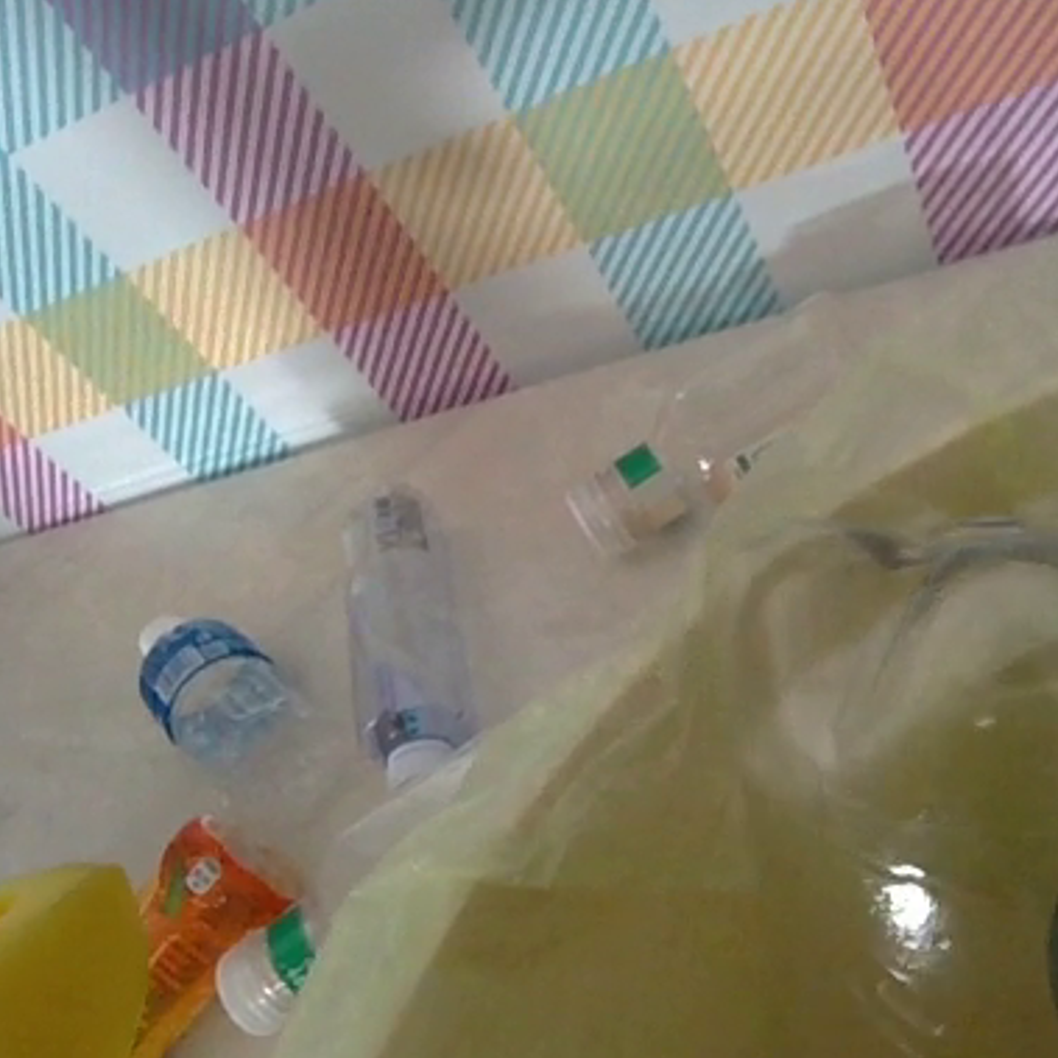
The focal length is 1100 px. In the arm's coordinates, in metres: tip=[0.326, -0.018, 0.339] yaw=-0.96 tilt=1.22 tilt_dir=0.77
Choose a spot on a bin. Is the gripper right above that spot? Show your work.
Bin: at (623, 947)
Going straight down, the gripper lands: below the image
Error right in the image ≈ -0.020 m
Error up in the image ≈ 0.017 m
Image right, in the arm's axes = (cos(yaw), sin(yaw)) = (cos(-0.96), sin(-0.96)) = (0.574, -0.819)
Image up, in the arm's axes = (-sin(yaw), cos(yaw)) = (0.819, 0.574)
Move = error right × image right + error up × image up = -0.020 × (0.574, -0.819) + 0.017 × (0.819, 0.574) = (0.002, 0.026) m
Target = tip + move = (0.326, -0.018) + (0.002, 0.026) = (0.328, 0.008) m
Length of the move = √(0.002² + 0.026²) = 0.026 m
Lined up (within 0.02 m)? 0.026 ≥ 0.02, so no
